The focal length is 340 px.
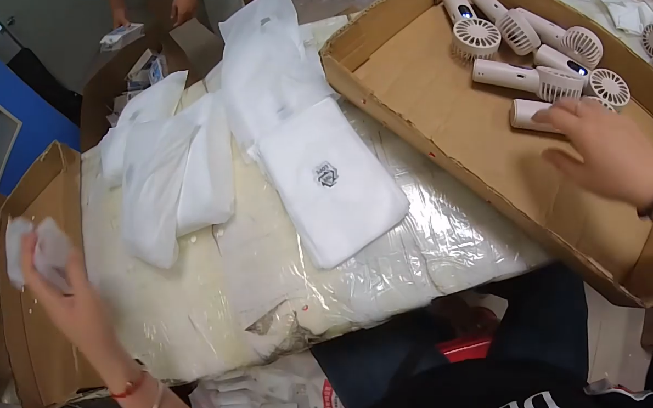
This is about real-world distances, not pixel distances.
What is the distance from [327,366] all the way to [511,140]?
0.468 m

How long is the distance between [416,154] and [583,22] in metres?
0.312

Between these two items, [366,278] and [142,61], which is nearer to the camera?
[366,278]

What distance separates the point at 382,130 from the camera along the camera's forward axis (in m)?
0.393

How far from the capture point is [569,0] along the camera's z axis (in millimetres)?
402

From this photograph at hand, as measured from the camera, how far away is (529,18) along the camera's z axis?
0.353m

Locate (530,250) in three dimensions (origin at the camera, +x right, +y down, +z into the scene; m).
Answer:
(0.214, 0.050, 0.308)

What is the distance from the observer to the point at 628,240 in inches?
10.70

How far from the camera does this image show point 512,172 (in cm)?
33.5

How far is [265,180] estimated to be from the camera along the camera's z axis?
0.406m

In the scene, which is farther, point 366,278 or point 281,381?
point 281,381

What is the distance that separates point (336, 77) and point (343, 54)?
0.132 feet

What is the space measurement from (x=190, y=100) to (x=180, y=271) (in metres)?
0.284

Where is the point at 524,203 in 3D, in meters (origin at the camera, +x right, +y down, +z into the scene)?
(0.212, -0.001, 0.320)

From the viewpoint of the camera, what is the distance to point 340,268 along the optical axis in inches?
14.07

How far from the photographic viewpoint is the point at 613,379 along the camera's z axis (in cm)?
72.1

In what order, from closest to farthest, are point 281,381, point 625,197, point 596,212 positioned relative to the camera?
point 625,197, point 596,212, point 281,381

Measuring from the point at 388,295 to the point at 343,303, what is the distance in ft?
0.160

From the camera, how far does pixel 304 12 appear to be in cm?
172.6

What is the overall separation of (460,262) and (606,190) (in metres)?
0.170

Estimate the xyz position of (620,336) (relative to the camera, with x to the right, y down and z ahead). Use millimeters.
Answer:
(991, 470, 763)

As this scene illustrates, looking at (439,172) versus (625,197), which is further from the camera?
(439,172)

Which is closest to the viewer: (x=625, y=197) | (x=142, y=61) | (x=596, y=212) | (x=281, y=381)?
(x=625, y=197)
